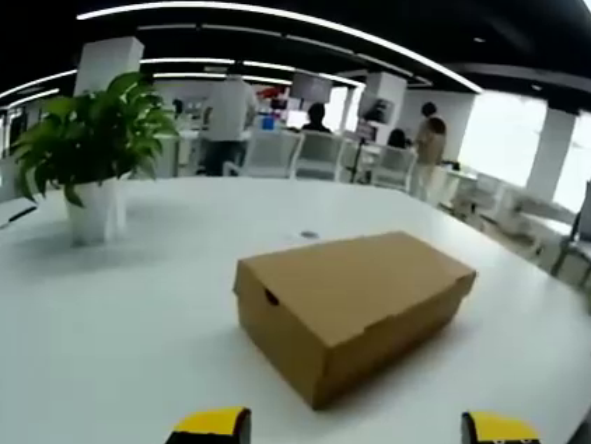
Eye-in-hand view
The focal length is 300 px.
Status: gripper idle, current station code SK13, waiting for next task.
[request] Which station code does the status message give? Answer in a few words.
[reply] Station code SK13
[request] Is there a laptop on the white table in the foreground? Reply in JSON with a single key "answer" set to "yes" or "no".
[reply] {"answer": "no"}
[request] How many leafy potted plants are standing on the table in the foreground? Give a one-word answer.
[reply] One
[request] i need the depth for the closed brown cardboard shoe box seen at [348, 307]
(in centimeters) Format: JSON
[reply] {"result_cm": 25.9}
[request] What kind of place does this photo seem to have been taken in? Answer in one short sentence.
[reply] It looks like an open-plan office.
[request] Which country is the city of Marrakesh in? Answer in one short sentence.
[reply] Marrakesh is in Morocco.
